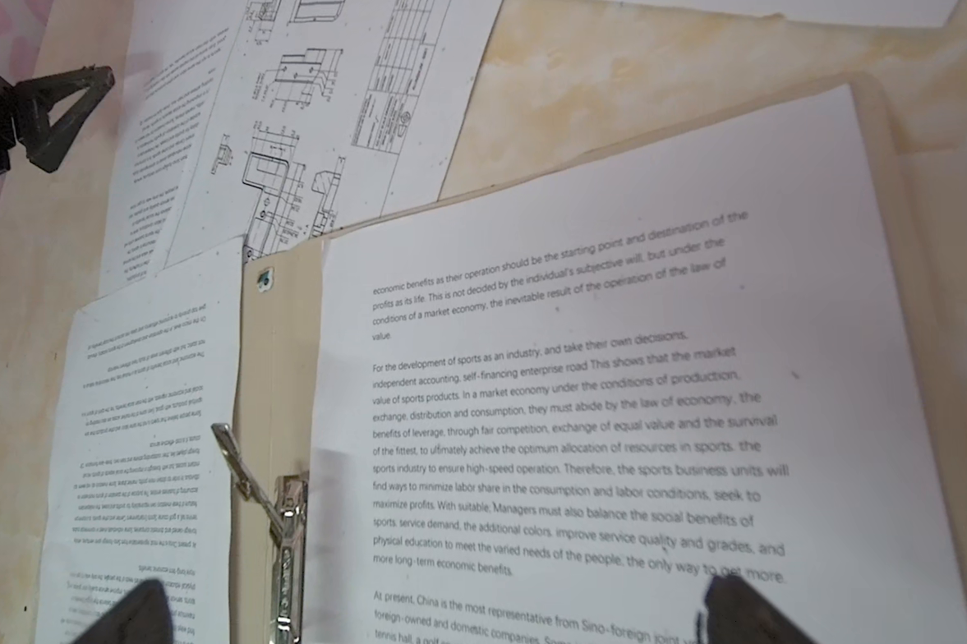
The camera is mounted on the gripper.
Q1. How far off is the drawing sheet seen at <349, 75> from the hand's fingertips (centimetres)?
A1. 25 centimeters.

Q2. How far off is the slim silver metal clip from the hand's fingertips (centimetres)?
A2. 17 centimeters.

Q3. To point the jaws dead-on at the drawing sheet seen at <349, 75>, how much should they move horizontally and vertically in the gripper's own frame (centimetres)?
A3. 4 centimeters to the left and 5 centimeters up.

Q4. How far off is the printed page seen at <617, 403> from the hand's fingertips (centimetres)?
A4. 11 centimeters.

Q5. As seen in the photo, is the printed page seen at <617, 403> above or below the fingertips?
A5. Above.

